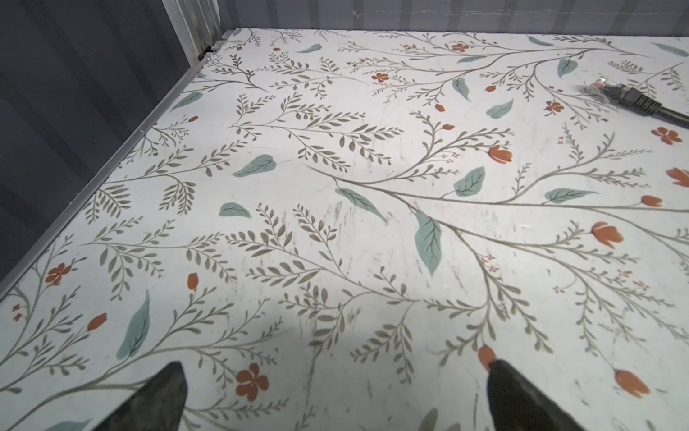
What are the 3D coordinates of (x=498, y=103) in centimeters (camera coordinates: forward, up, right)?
(24.9, 8.6, 12.5)

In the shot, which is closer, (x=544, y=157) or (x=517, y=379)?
(x=517, y=379)

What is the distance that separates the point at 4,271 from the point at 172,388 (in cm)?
25.6

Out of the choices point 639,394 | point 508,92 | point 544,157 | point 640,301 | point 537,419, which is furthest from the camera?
point 508,92

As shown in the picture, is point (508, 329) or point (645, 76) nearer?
point (508, 329)

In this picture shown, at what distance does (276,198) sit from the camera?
203 millimetres

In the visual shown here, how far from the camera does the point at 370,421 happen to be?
13.1 centimetres

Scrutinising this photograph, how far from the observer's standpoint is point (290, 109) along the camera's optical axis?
0.856 feet

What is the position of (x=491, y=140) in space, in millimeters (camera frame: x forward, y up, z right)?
(225, 52, 107)

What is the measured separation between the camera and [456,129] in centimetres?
23.4

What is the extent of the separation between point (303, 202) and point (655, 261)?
0.20m

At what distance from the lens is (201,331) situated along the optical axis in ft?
0.51

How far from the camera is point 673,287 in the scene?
0.516 ft

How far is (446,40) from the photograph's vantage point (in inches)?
12.34

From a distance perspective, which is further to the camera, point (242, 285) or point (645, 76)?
point (645, 76)

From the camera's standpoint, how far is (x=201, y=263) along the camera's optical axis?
7.00 inches

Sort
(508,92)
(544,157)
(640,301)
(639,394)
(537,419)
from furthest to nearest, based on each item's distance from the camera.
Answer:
(508,92)
(544,157)
(640,301)
(639,394)
(537,419)

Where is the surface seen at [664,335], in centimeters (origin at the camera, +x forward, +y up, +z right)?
(14.5, -5.1, 14.6)

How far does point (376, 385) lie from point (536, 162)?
0.567 feet

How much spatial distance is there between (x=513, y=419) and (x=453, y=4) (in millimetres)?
389

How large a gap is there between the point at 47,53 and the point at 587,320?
41.4cm

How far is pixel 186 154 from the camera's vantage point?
234 millimetres

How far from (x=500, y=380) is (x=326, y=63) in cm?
29.0
